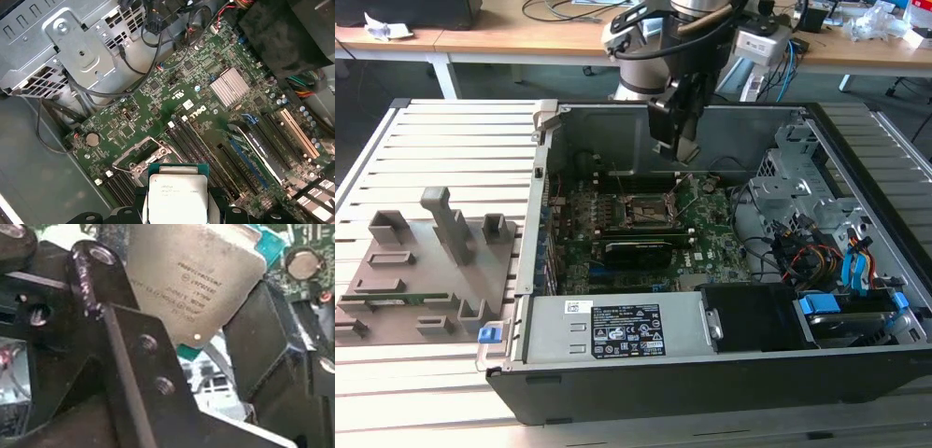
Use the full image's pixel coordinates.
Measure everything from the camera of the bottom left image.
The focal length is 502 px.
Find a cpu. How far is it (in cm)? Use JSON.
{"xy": [201, 275], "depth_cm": 14.5}
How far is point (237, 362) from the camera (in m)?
0.14
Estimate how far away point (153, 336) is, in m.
0.09
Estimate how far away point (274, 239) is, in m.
0.14
